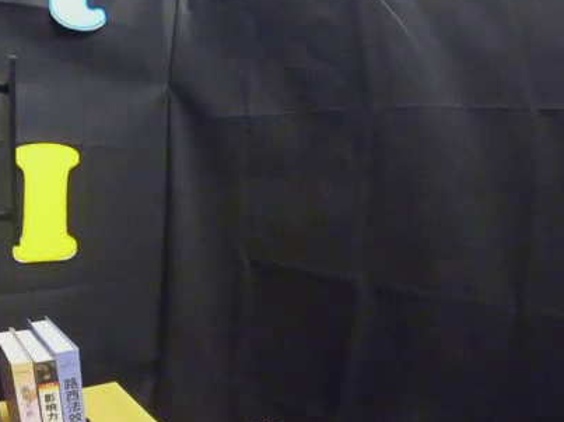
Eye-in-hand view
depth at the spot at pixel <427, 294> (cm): 80.3
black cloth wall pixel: <463, 143>
